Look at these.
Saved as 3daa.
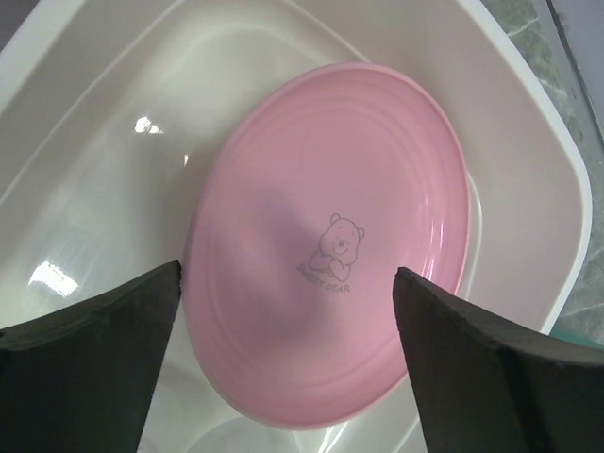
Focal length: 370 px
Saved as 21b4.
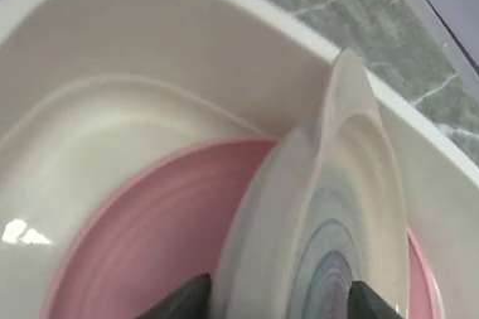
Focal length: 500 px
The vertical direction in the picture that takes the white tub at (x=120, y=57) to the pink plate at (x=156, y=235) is down.
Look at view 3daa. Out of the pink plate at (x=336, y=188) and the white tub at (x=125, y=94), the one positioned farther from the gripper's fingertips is the white tub.
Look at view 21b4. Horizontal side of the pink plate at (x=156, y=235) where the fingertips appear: right
